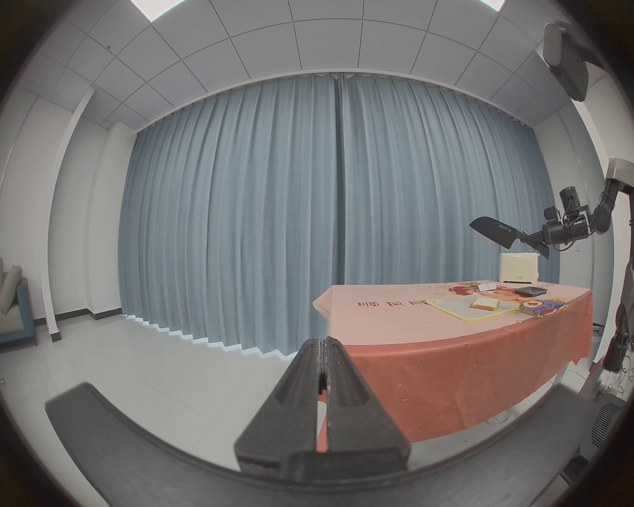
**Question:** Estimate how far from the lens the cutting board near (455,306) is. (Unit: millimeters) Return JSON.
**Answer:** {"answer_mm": 402}

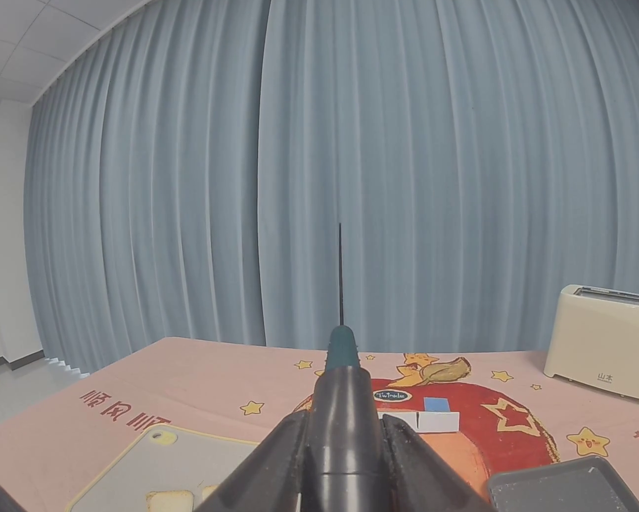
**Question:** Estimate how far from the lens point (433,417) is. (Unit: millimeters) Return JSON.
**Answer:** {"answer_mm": 270}

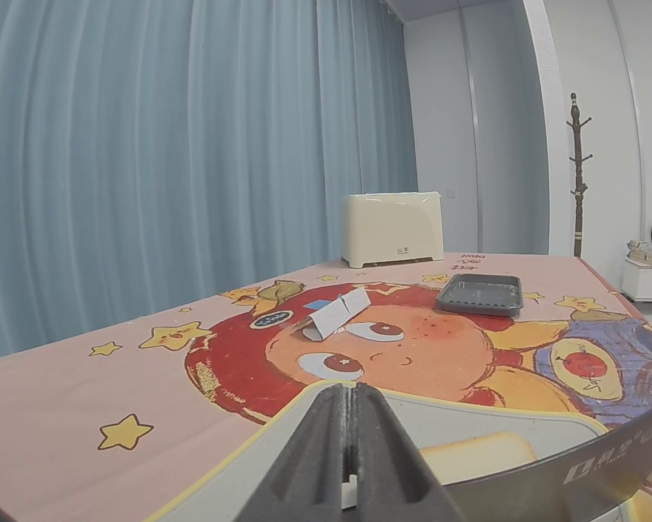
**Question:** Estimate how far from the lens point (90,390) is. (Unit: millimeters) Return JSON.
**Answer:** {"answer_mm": 198}

